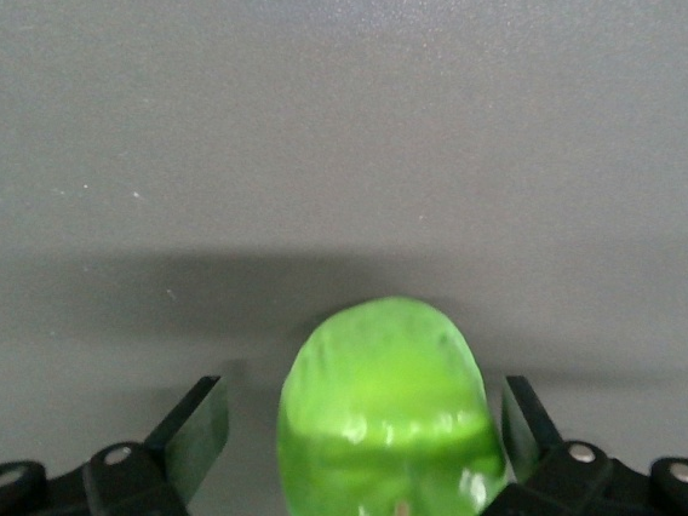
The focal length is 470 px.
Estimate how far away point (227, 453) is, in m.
0.183
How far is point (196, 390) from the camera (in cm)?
13.8
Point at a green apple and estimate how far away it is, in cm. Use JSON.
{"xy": [387, 431], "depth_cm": 11.9}
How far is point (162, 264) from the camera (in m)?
0.166
